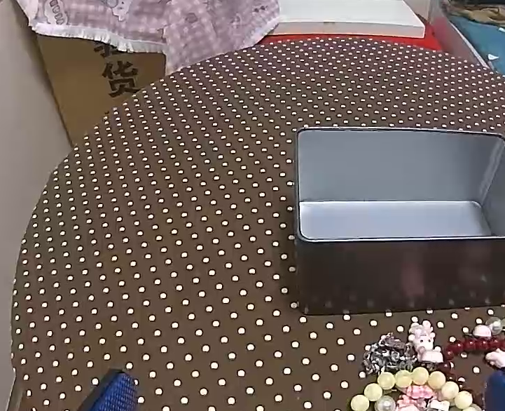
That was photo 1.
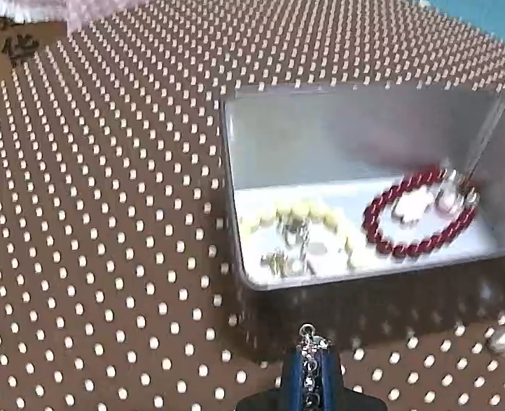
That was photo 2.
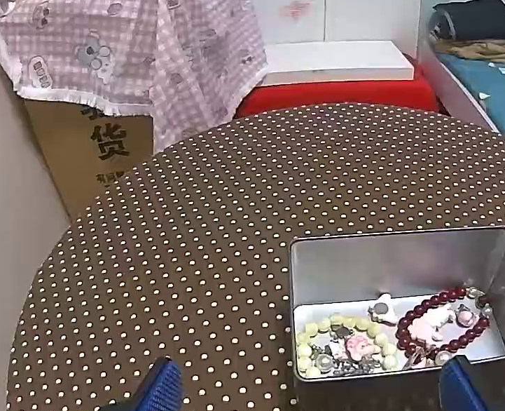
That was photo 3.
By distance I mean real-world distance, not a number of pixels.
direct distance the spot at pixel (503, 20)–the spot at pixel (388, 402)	154.2 centimetres.
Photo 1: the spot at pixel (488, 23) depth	128.4 centimetres.
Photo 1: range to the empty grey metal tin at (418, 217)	29.8 centimetres.
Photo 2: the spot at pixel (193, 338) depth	18.3 centimetres.
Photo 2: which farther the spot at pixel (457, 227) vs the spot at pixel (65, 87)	The spot at pixel (65, 87).
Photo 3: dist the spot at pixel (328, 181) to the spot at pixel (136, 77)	66.1 centimetres.
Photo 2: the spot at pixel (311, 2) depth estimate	39.1 centimetres.
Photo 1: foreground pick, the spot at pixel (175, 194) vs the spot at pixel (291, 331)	The spot at pixel (291, 331).
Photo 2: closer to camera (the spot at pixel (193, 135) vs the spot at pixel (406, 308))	The spot at pixel (406, 308).
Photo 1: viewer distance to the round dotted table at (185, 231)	31.2 centimetres.
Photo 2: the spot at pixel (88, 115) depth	28.4 centimetres.
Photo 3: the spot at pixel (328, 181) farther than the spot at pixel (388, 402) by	21.0 centimetres.
